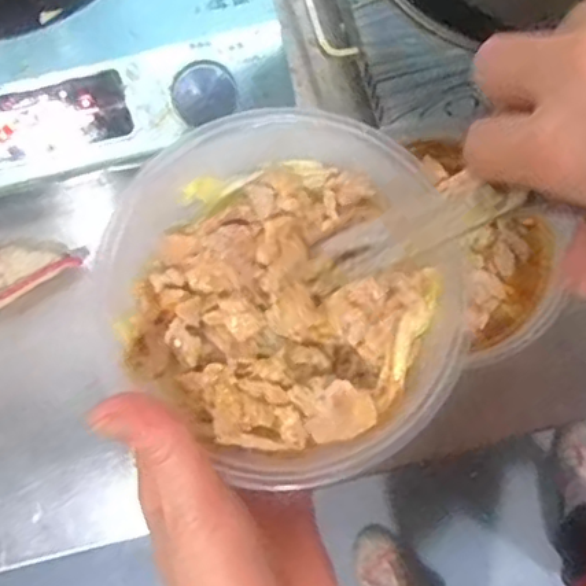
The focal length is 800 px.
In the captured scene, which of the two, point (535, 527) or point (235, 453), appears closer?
point (235, 453)

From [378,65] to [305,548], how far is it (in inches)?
12.29

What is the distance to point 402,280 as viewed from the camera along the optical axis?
0.32 metres

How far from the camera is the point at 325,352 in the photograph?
1.052 ft

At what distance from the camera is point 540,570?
119.8 cm

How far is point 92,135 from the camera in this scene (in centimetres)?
49.4

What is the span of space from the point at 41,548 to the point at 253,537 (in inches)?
9.72

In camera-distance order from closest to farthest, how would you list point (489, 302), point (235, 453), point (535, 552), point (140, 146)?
point (235, 453)
point (489, 302)
point (140, 146)
point (535, 552)

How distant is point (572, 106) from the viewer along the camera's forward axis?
20.7 cm

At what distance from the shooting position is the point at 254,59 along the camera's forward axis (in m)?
0.49

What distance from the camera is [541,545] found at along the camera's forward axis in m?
1.20

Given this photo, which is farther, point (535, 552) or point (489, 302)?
point (535, 552)

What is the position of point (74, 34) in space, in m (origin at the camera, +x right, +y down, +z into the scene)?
(-0.134, -0.158, 0.479)

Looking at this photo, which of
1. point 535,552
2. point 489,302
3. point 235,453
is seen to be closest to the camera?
point 235,453

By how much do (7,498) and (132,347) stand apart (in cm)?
22.9

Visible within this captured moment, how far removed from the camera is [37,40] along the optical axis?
1.570 ft

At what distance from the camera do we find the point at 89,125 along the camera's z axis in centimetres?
49.2

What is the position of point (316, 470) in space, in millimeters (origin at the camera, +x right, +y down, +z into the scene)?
(9, 67, 308)

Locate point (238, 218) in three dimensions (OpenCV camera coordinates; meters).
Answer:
(-0.022, -0.030, 0.322)

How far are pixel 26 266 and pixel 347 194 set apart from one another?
265 mm

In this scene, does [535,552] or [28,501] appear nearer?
[28,501]

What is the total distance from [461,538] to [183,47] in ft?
3.12

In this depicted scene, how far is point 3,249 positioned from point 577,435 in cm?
95.9
